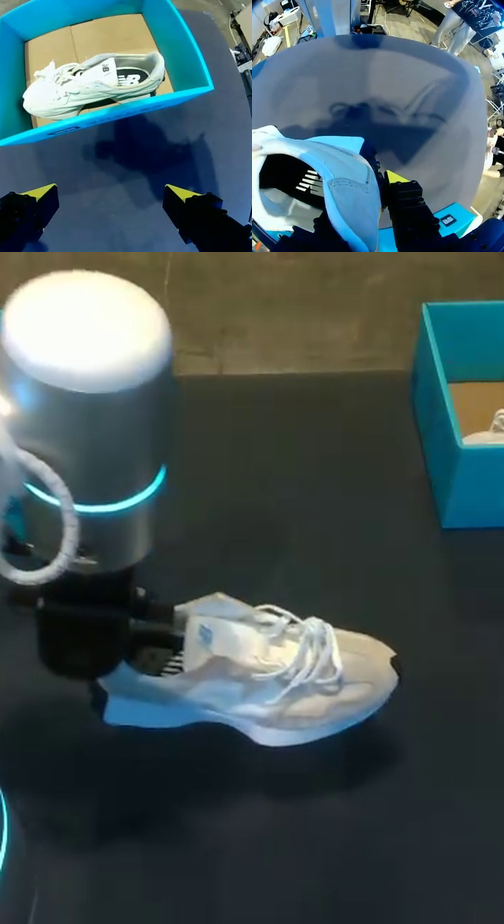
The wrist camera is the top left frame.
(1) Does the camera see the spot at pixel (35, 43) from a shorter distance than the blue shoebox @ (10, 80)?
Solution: no
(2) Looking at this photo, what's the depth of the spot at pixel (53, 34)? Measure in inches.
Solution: Roughly 12.5 inches.
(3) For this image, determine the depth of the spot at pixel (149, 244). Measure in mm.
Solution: Its depth is about 326 millimeters.
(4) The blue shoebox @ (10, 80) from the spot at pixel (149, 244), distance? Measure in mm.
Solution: Estimated: 554 millimeters.
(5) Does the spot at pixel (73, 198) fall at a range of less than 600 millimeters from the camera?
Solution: yes
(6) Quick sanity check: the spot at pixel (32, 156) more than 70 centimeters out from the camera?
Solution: no
